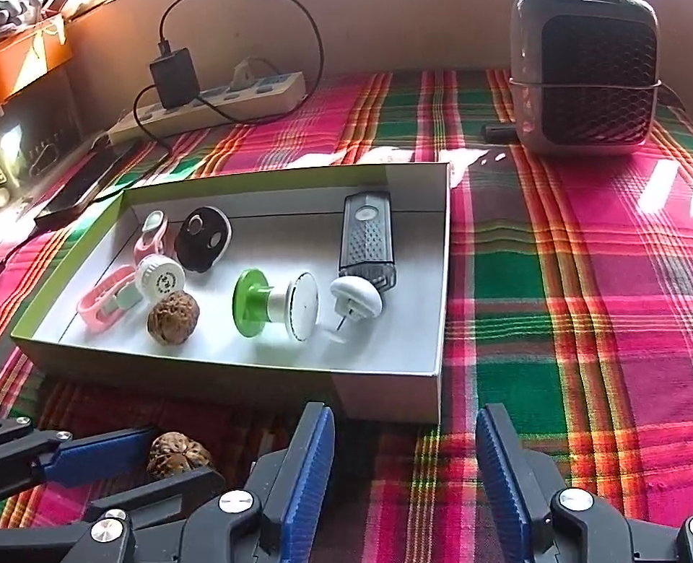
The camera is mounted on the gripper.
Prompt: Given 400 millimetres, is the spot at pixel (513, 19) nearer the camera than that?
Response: yes

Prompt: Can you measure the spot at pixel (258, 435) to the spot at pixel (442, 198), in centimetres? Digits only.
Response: 17.1

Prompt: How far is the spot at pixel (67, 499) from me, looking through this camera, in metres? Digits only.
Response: 0.167

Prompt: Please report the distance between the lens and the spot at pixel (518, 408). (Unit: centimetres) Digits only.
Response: 16.6

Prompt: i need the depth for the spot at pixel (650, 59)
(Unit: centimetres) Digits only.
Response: 23.3

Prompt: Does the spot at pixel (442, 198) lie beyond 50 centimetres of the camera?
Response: no

